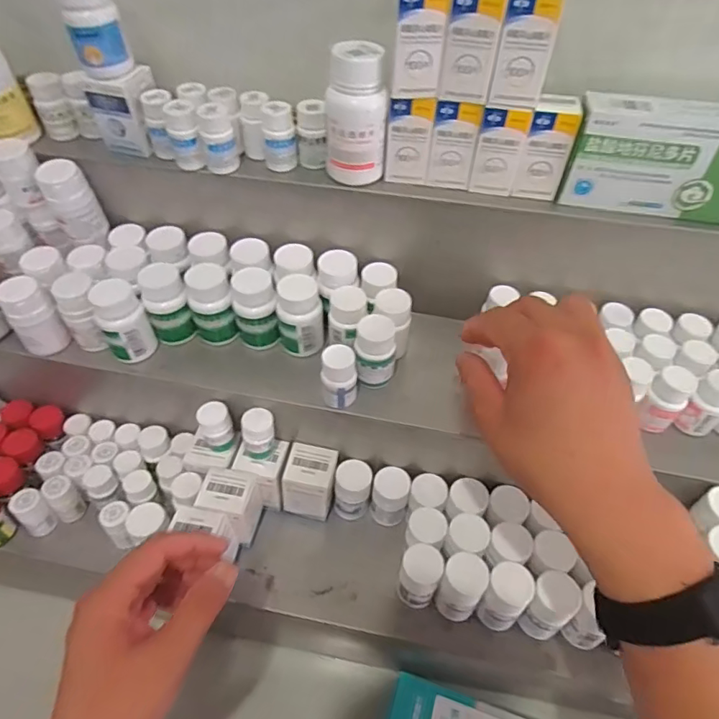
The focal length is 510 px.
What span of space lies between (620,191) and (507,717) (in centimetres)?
44.6

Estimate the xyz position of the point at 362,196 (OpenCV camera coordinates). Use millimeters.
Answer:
(3, -144, 447)

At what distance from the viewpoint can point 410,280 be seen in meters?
0.456

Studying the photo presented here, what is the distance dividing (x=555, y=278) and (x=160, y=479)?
0.393m

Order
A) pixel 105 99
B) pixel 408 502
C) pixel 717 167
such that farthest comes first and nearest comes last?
pixel 408 502 → pixel 105 99 → pixel 717 167

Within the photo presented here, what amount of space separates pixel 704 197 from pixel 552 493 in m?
0.257

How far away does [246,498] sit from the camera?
16.77 inches

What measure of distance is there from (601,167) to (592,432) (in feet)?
0.685

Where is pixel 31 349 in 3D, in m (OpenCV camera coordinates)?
(-0.287, -0.008, 0.444)

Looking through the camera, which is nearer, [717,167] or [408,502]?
[717,167]

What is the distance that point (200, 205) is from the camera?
1.512 feet

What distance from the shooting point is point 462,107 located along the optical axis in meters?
0.354

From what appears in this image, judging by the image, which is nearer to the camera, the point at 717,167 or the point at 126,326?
the point at 717,167

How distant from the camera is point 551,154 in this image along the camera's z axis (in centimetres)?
36.6

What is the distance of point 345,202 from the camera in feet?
1.469

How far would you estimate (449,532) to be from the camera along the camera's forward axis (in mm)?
415

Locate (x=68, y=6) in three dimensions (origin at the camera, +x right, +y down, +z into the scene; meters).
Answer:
(-0.198, -0.240, 0.345)

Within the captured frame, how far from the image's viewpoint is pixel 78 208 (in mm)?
425

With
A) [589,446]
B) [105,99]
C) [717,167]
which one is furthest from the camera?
[105,99]

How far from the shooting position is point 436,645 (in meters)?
0.414

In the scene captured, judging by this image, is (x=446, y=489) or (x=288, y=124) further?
(x=446, y=489)

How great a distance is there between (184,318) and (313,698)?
0.380m

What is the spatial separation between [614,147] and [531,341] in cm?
17.8
